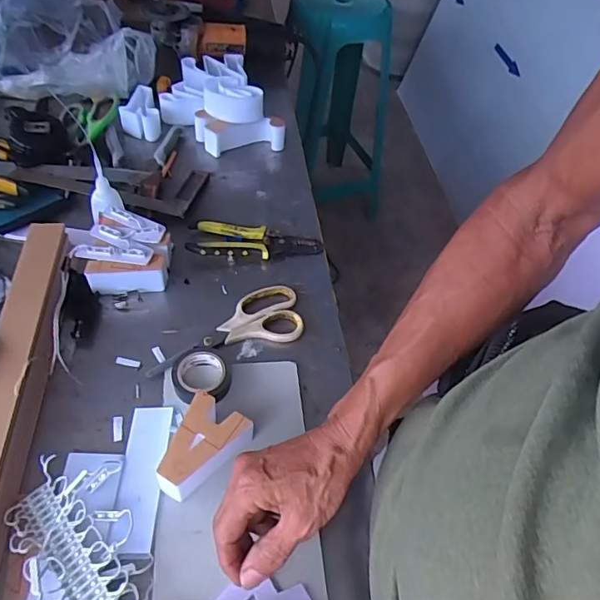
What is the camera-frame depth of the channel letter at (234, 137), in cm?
79.4
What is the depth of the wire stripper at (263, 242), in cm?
65.6
